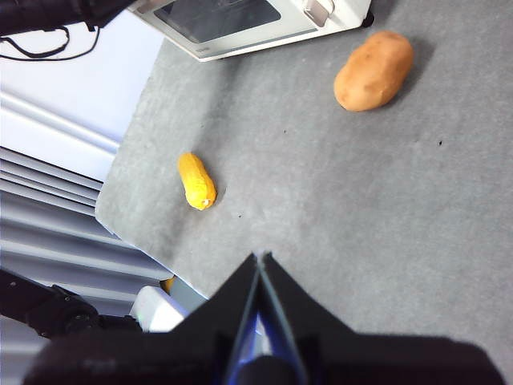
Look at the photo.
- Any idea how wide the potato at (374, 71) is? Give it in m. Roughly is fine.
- Around 0.06 metres
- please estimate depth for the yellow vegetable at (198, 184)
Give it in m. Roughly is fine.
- Around 0.55 metres
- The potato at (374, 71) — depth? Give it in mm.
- Around 369 millimetres
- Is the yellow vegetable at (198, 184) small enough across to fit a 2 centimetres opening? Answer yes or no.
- No
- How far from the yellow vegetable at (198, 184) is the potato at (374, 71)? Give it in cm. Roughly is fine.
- Around 30 centimetres
